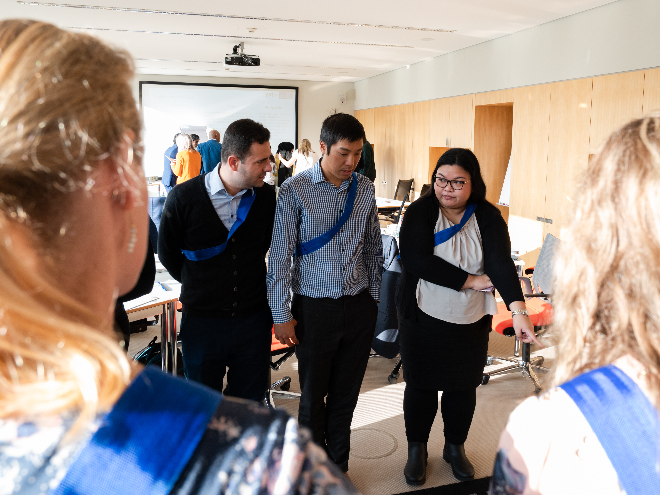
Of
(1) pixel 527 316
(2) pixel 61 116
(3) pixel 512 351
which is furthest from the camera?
(3) pixel 512 351

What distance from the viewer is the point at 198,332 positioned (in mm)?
2267

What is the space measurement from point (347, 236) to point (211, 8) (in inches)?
168

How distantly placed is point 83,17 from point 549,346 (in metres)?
6.27

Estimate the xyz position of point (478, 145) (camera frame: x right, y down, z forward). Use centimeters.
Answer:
(218, -150, 745)

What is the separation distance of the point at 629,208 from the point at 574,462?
0.38 m

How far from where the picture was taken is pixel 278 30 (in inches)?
258

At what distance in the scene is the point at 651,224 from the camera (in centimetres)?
73

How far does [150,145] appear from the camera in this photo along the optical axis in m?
11.0

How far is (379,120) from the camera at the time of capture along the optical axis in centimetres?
1071

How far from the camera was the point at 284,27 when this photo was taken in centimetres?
632

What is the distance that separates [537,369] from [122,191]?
3959 mm

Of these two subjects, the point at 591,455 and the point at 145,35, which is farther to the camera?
the point at 145,35

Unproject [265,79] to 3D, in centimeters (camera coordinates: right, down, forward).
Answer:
(-151, -392, 1174)

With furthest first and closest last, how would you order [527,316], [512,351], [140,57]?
[140,57] > [512,351] > [527,316]

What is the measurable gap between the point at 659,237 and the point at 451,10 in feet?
18.0

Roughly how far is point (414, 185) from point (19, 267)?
30.3 ft

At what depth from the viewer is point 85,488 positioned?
39cm

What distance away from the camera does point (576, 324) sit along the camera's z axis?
841mm

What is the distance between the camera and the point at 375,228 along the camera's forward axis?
8.20 feet

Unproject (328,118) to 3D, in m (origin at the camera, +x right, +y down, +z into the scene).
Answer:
(-0.01, -0.63, 2.45)

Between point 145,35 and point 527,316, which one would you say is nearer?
point 527,316

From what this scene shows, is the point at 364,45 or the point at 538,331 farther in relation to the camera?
the point at 364,45
